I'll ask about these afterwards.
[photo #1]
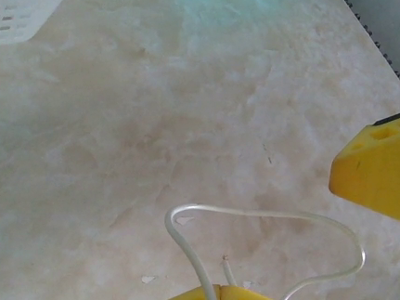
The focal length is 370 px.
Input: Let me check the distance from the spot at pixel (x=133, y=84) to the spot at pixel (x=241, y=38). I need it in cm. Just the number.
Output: 15
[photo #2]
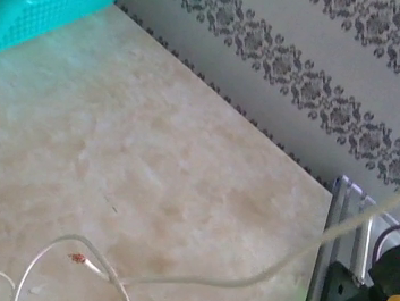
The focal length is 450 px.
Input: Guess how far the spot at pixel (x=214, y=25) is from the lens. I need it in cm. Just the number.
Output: 73
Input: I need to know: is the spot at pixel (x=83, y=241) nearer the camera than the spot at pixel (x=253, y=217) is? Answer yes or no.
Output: Yes
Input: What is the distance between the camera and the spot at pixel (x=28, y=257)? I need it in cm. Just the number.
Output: 33
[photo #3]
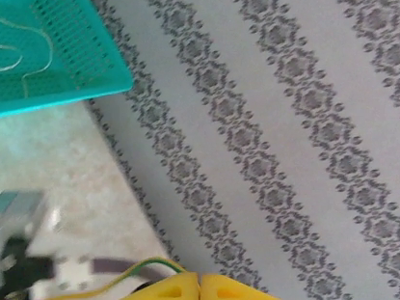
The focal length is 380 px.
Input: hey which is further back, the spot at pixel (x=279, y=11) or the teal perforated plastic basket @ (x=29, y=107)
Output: spot at pixel (x=279, y=11)
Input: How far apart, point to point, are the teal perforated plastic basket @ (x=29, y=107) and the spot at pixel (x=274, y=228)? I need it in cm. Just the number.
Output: 45
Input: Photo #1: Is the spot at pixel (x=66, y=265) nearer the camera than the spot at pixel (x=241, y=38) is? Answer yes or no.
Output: Yes
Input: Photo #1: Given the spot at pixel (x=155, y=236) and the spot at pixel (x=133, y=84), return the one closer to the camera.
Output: spot at pixel (x=155, y=236)
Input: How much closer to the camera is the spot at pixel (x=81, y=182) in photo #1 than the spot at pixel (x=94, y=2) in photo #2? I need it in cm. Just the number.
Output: 31
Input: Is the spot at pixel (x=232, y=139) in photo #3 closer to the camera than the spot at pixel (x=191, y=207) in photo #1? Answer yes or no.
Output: No
